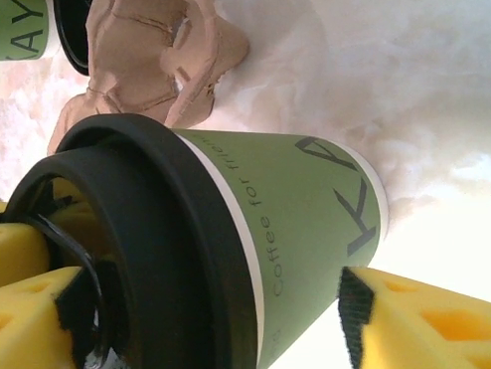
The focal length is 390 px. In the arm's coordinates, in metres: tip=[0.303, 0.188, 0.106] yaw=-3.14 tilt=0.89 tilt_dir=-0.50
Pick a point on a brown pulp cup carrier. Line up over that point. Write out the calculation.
Brown pulp cup carrier: at (159, 35)
Spot straight below the gripper: (365, 223)
Offset right in the picture ≈ -0.137 m
Offset up in the picture ≈ 0.087 m
Picture right, in the arm's axes = (cos(yaw), sin(yaw)) = (cos(-3.14), sin(-3.14)) = (-1.000, -0.002)
Picture up, in the arm's axes = (-sin(yaw), cos(yaw)) = (0.002, -1.000)
Move = offset right × picture right + offset up × picture up = -0.137 × (-1.000, -0.002) + 0.087 × (0.002, -1.000) = (0.137, -0.087) m
Target = tip + move = (0.303, 0.188) + (0.137, -0.087) = (0.440, 0.101) m
Distance to move = √(0.137² + (-0.087)²) = 0.162 m
Lined up before moving (within 0.02 m)? 0.162 ≥ 0.02, so no
